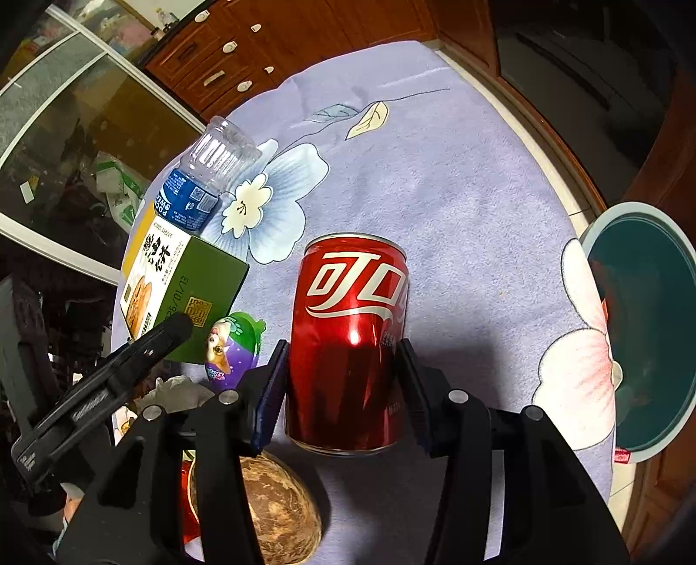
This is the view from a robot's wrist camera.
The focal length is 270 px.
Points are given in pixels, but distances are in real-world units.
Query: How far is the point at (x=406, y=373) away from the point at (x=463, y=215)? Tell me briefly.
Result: The distance is about 4in.
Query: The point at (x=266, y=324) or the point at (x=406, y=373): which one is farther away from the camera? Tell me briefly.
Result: the point at (x=266, y=324)
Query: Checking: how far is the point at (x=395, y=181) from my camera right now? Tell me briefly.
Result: I'd say 7in.
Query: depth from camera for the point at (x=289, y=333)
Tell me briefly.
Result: The depth is 7in.
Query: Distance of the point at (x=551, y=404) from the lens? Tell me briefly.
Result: Its depth is about 4in.
